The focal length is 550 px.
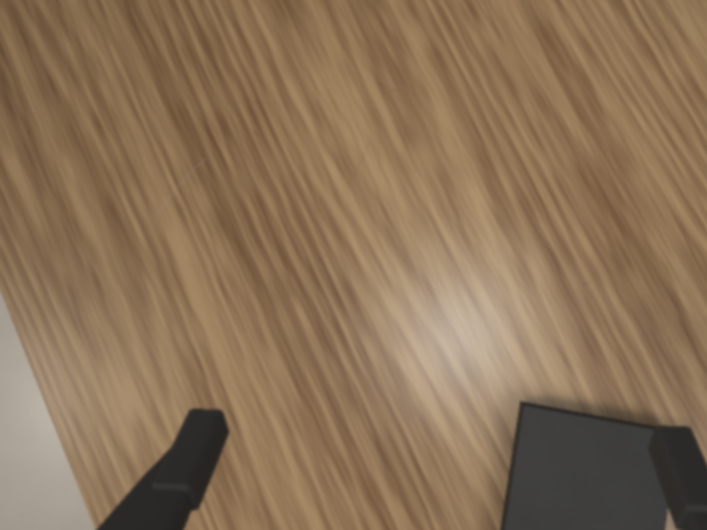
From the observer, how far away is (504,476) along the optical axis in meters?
0.210

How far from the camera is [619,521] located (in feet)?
0.634

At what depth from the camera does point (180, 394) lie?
9.06 inches

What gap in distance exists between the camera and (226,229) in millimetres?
232

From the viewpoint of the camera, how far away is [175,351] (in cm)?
23.2

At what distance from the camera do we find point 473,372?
21.4 centimetres

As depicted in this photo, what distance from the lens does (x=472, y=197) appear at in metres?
0.218

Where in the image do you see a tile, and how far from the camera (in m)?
[584, 500], 0.196 m

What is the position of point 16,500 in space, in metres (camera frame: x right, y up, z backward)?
(-0.506, -0.360, -0.944)

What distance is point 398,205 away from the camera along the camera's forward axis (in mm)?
223
